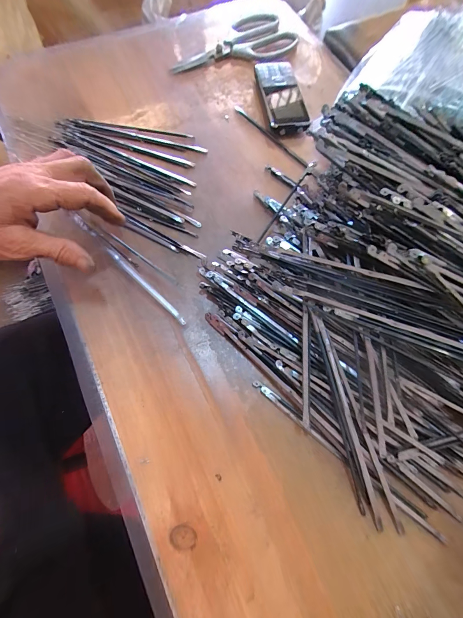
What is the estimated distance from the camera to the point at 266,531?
220mm

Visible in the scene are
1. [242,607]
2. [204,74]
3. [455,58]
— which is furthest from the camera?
[204,74]

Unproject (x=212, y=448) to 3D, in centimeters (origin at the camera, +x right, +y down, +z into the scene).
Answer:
(-1.7, 12.1, 23.9)

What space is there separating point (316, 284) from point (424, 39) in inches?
13.73

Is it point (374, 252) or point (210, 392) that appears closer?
point (374, 252)

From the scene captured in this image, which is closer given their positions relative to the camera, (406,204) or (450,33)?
(406,204)

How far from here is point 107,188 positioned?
256mm

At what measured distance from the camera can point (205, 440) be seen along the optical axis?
0.24m

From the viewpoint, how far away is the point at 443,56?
1.066 ft

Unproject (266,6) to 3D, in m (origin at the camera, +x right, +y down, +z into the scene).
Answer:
(0.054, -0.478, 0.446)

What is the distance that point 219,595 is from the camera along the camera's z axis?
0.670 ft

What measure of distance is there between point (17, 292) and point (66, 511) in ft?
2.60

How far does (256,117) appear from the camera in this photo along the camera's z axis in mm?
378

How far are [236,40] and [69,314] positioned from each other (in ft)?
1.52

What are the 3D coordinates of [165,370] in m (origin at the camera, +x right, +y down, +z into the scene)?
(-0.063, 0.058, 0.259)

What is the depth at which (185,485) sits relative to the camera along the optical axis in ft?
0.74

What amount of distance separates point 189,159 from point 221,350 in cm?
24.1

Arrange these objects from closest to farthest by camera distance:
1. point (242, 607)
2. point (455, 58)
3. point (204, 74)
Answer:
point (242, 607) → point (455, 58) → point (204, 74)

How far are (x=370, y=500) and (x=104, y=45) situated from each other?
64.2cm

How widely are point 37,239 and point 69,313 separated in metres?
0.08

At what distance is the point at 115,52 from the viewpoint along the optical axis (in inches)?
15.84

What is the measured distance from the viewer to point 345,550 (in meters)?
0.22

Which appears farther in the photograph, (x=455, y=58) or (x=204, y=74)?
(x=204, y=74)
